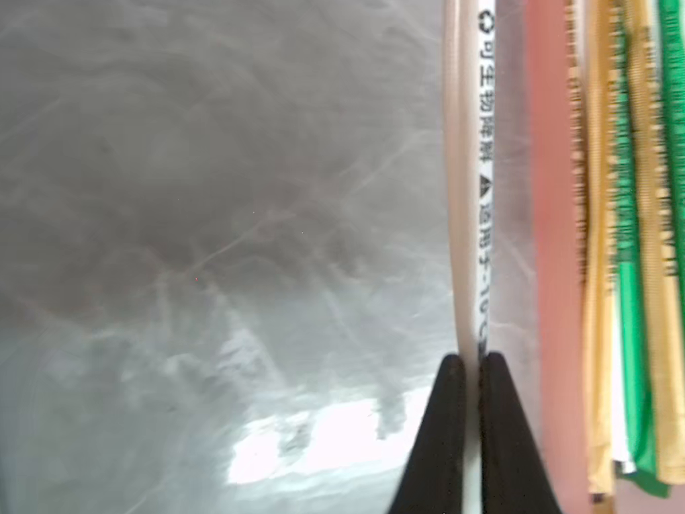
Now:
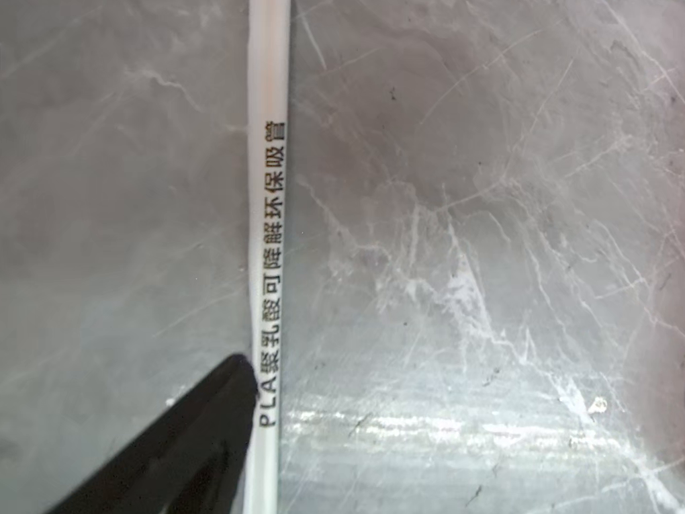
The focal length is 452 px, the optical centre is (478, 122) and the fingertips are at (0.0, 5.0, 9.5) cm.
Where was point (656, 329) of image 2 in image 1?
[488, 332]
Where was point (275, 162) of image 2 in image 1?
out of view
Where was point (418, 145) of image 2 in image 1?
[149, 199]
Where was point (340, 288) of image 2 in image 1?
[72, 393]
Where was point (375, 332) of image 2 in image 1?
[132, 430]
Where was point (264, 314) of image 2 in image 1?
out of view
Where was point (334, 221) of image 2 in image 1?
[48, 316]
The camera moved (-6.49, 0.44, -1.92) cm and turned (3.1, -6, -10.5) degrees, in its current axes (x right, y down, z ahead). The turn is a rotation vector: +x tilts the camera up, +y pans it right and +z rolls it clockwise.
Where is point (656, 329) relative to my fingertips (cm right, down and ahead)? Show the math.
Match in image 1: (488, 332)
Lens distortion: small
With the camera's turn undone = (488, 332) rotated by (-3.1, 6, 10.5) degrees = (494, 366)
Shift in x = 494 - 656 = -162 px
Pixels from centre = 494 - 478 = 16 px
Depth = (focal length * move right - pixels from centre * move ahead) / shift = (452 * (-6.49) - 16 * (-1.92)) / (-162) = (-2933.48 - (-30.72)) / (-162) = -2902.76 / (-162) = 17.9 cm
Right of the camera: about 7.1 cm
Down from the camera: about 7.7 cm
From the fingertips = (right, down, depth) - fingertips = (7.1, 7.7, 17.9) - (0.0, 5.0, 9.5) = (7.1, 2.7, 8.4) cm
Between the fingers? no
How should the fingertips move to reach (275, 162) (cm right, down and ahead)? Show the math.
Match in image 1: out of view, so can't triangulate
Depth: about 15.0 cm
Right of the camera = (x - centre x) * depth / focal length = (275 - 478) * 15.0 / 452 = -6.7 cm
Down from the camera = (y - centre y) * depth / focal length = (162 - 122) * 15.0 / 452 = 1.3 cm
From the fingertips = (right, down, depth) - fingertips = (-6.7, 1.3, 15.0) - (0.0, 5.0, 9.5) = (-6.7, -3.7, 5.5) cm
Between the fingers? no
